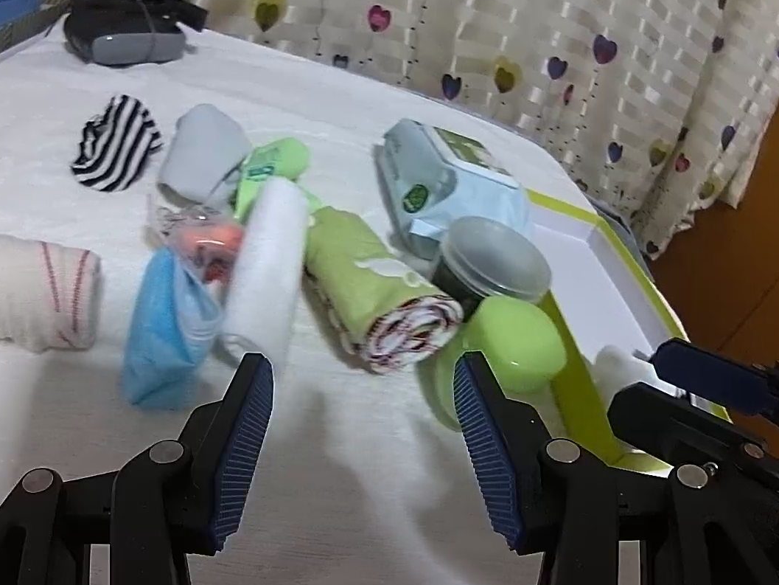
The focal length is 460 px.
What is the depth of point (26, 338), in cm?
15.1
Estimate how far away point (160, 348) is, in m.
0.162
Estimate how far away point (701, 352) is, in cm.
14.0
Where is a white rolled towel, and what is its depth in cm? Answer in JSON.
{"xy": [267, 262], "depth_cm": 19.7}
